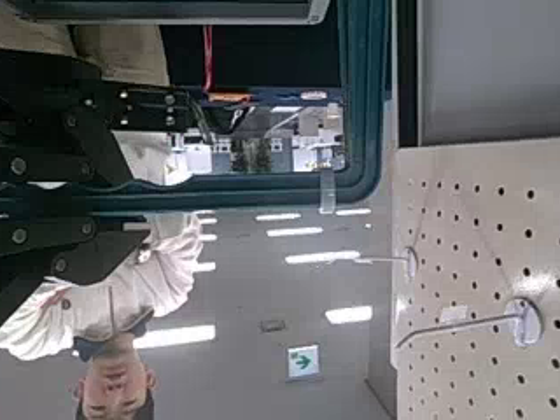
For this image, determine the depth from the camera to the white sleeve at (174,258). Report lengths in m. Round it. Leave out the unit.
1.0
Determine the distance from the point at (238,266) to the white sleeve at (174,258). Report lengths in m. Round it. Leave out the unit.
2.9
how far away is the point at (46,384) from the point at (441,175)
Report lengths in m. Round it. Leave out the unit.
3.6
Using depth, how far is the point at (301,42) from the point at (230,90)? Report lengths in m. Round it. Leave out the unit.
0.4
